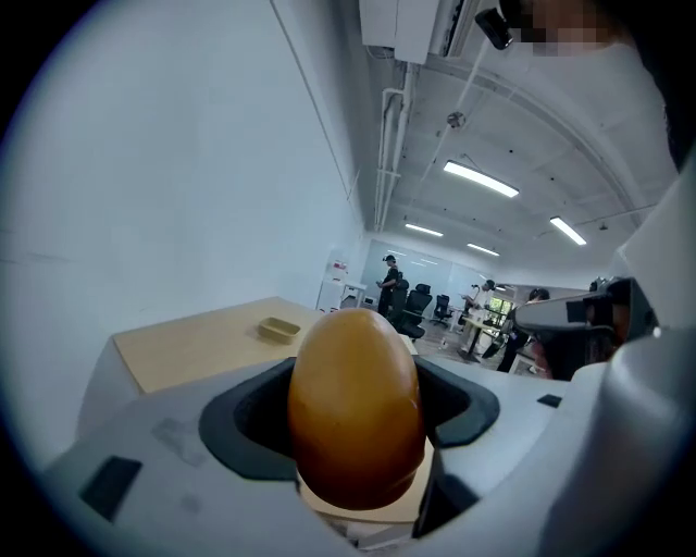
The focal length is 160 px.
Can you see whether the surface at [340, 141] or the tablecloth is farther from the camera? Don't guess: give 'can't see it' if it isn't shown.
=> can't see it
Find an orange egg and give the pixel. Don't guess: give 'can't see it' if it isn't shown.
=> [353, 409]
